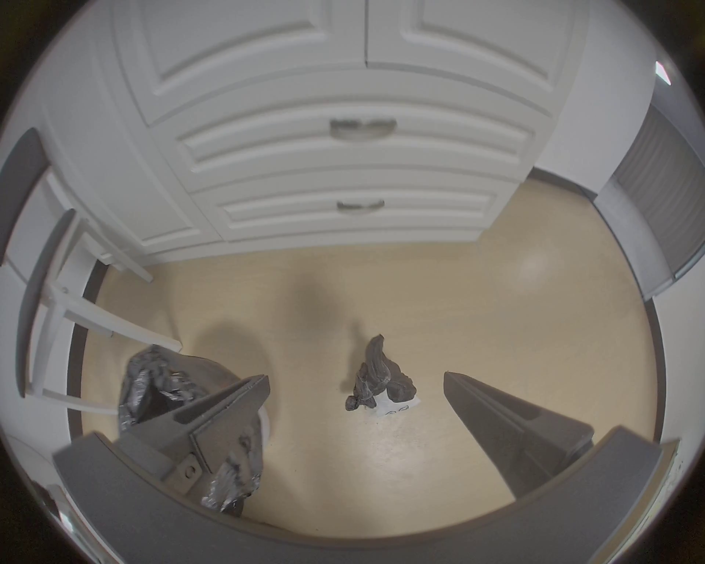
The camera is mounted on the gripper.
Is pixel [363, 167] more distant from the camera than 48 cm? (Y/N) Answer: N
I'd like the distance from the camera to pixel [500, 309]. [cm] Answer: 47.0 cm
What's the z-distance of pixel [309, 403] from the camera? [cm] Answer: 37.8 cm
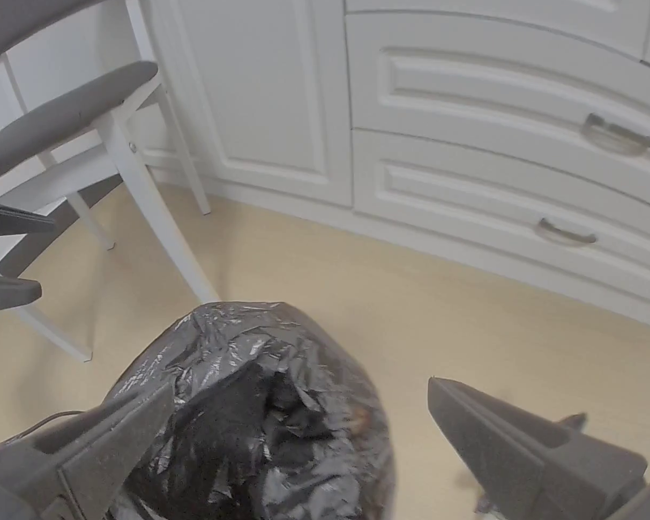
Is pixel [101, 69] more distant from the camera than 130 cm? (Y/N) Answer: N
I'd like the distance from the camera to pixel [489, 261]. [cm] Answer: 52.9 cm
What's the z-distance of pixel [181, 146] from the camera? [cm] Answer: 59.4 cm
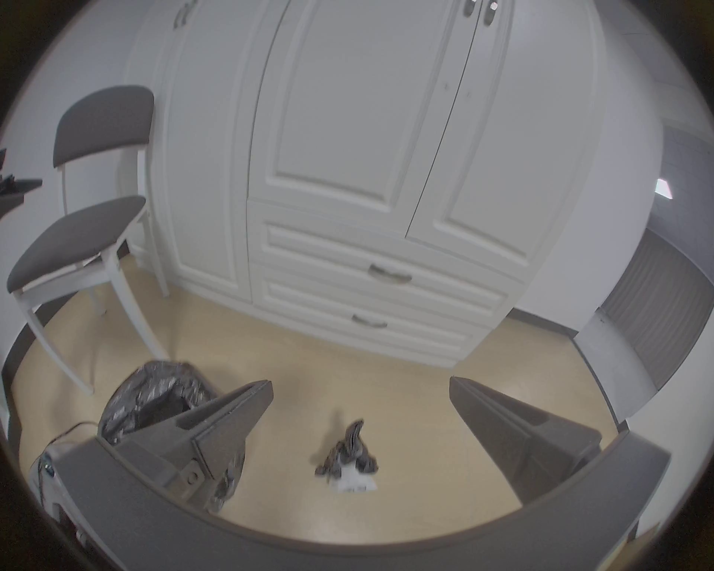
Is pixel [294, 235] more distant from the camera than 19 cm? (Y/N) Answer: Y
I'd like the distance from the camera to pixel [525, 231]. [cm] Answer: 37.0 cm
What's the z-distance of pixel [223, 365] from the camera? [cm] Answer: 50.0 cm
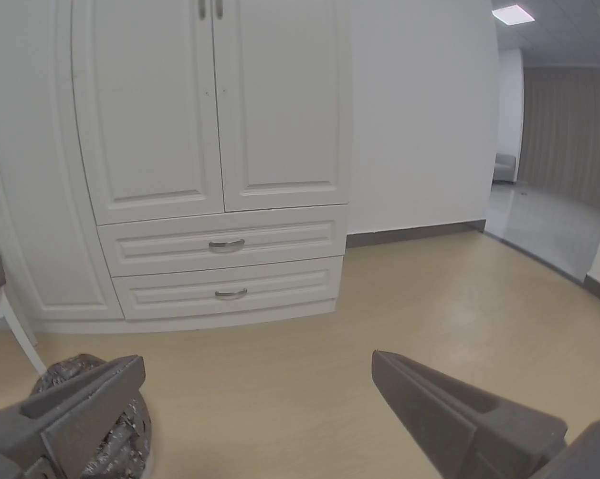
Is pixel [371, 140] more distant from the camera than 72 cm? (Y/N) Answer: Y
I'd like the distance from the camera to pixel [340, 66]. [cm] Answer: 63.0 cm
What's the z-distance of pixel [150, 128] from the camera? [cm] Answer: 54.1 cm
